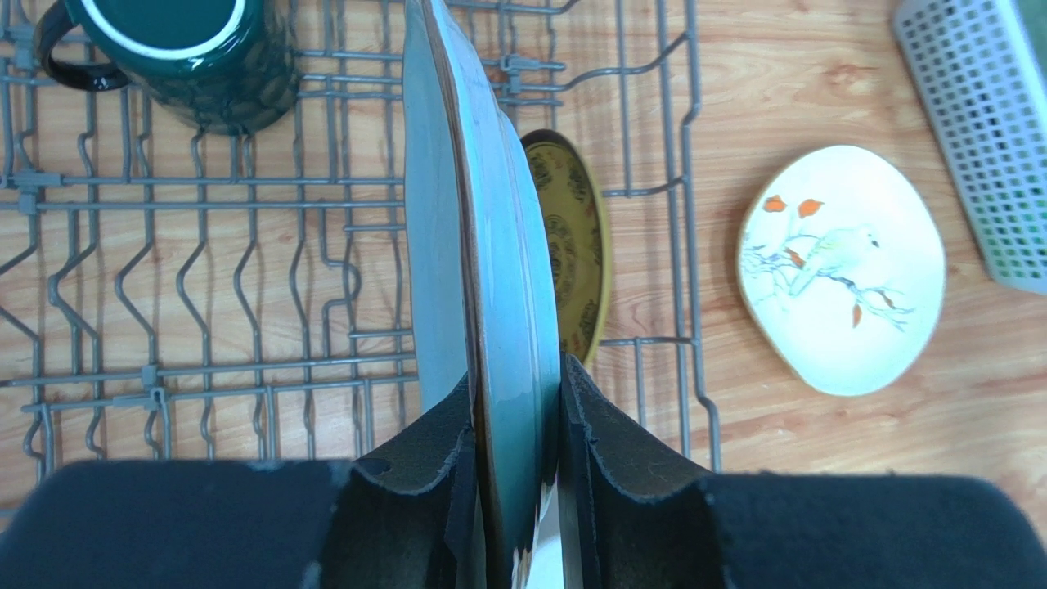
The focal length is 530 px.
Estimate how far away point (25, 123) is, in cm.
30.9
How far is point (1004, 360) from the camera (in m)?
0.500
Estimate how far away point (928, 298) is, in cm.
45.0
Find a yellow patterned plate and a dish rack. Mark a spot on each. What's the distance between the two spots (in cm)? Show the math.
Yellow patterned plate: at (568, 252), depth ≈ 28.9 cm
Dish rack: at (221, 369), depth ≈ 32.7 cm
Offset in the image plane ≈ 22.4 cm
Depth offset = 32.7 - 28.9 = 3.8 cm
Distance = sqrt(offset in the image plane^2 + depth offset^2) = sqrt(22.4^2 + 3.8^2) = 22.7 cm
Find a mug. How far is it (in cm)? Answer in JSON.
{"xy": [185, 50], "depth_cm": 24.7}
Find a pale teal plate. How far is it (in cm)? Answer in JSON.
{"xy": [474, 245], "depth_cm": 9.8}
